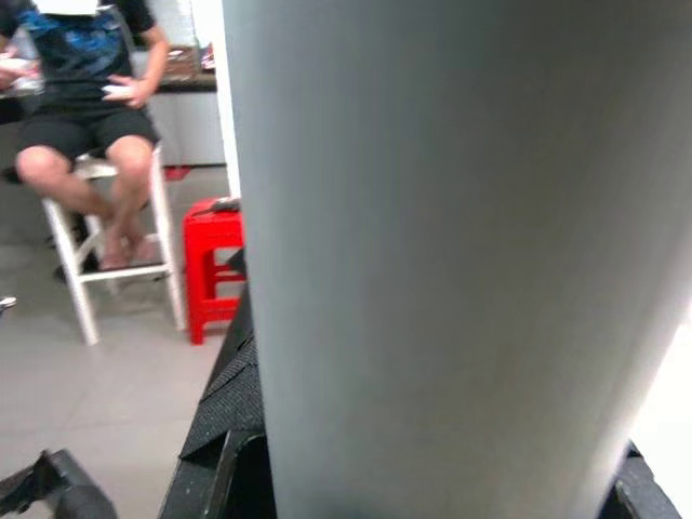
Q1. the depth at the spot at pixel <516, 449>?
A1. About 4.1 centimetres

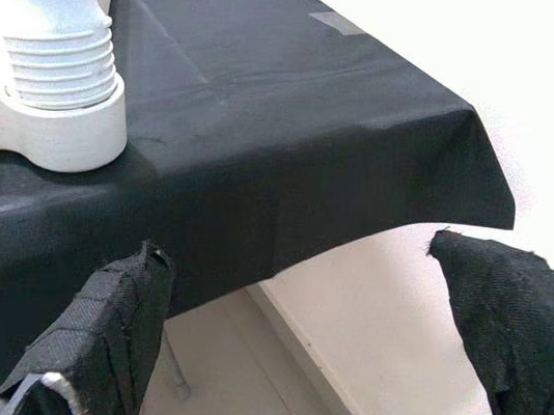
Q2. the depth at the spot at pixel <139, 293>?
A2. About 8.3 centimetres

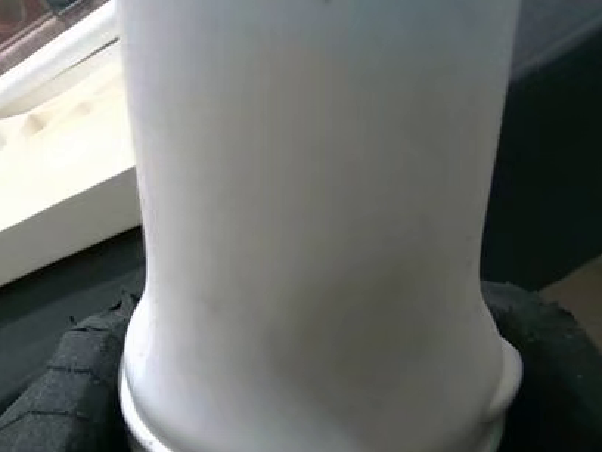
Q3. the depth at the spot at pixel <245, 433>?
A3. About 5.9 centimetres

